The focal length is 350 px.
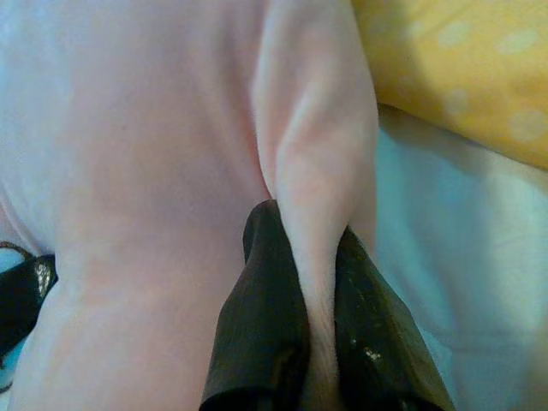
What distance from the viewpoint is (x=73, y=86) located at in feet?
0.374

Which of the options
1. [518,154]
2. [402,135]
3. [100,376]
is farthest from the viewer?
[402,135]

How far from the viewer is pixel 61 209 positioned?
122mm

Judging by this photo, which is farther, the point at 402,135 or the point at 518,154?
the point at 402,135

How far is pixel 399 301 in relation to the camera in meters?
0.064

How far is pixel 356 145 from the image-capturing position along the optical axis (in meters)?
0.093

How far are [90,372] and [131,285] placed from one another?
0.024 meters

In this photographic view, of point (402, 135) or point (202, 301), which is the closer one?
point (202, 301)

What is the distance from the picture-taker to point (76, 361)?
9.6cm

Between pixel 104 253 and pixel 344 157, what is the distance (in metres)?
0.079

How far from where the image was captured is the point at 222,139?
10.5cm

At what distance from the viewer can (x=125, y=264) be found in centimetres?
10.7

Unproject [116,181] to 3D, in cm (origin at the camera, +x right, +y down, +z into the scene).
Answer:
(-4.8, -0.7, 11.0)

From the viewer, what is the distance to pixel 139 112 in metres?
0.107

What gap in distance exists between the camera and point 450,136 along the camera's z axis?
0.536ft

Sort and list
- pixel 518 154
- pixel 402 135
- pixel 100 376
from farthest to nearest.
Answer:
pixel 402 135 → pixel 518 154 → pixel 100 376

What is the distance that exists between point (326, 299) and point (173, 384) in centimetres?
4.5

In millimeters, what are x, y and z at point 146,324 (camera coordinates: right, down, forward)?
(-33, 32, 94)

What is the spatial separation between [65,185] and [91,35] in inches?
1.94

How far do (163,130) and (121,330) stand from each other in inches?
2.29

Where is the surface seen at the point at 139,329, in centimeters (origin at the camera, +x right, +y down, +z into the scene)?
(-3.5, 3.4, 9.4)

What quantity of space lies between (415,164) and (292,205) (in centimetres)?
11.6

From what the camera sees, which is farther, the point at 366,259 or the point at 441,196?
the point at 441,196
